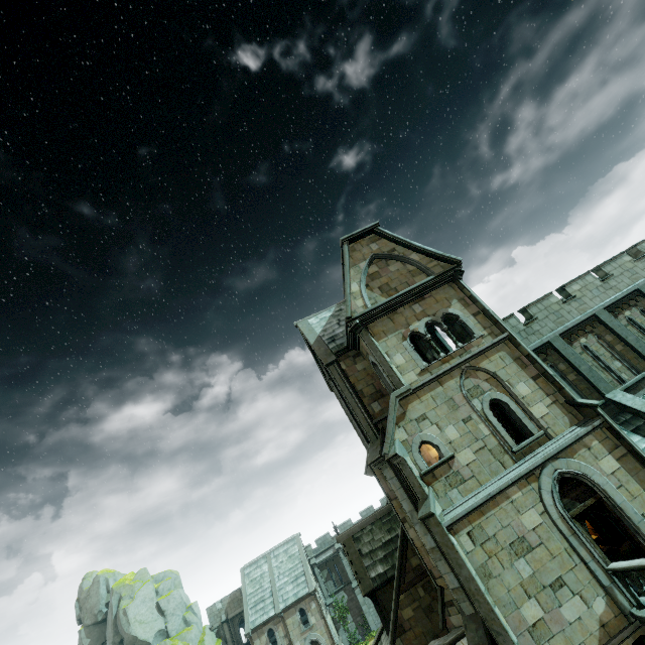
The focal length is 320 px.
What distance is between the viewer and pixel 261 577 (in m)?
41.0

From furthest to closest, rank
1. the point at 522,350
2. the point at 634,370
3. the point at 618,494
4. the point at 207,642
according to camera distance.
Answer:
1. the point at 207,642
2. the point at 634,370
3. the point at 522,350
4. the point at 618,494

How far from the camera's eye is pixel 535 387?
1345 centimetres

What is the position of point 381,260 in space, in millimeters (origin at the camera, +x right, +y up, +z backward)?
(3199, 3363, -17500)

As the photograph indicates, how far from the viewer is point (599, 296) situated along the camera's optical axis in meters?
17.8

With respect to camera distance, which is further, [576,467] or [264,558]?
[264,558]

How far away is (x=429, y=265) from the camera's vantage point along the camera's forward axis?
16672 mm

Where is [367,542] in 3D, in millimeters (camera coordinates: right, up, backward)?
(2901, -14243, -20859)

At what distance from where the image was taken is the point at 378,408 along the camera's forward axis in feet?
52.4

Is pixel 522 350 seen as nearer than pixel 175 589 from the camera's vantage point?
Yes

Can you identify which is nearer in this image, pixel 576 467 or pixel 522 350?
pixel 576 467

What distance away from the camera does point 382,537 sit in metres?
20.8

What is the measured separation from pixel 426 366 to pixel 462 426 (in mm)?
2779

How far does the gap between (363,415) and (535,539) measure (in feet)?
25.0

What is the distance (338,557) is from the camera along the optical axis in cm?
4309

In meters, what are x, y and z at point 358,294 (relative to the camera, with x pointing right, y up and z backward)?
(1.79, 1.39, -16.17)

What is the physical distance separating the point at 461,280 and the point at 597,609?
41.9 feet

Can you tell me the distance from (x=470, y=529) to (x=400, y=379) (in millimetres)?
5715

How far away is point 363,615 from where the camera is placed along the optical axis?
1563 inches

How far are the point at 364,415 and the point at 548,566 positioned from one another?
8.19 metres

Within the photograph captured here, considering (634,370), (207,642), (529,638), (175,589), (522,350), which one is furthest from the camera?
(175,589)

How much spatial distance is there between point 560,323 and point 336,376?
12.3 metres

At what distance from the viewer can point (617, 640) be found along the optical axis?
933 centimetres
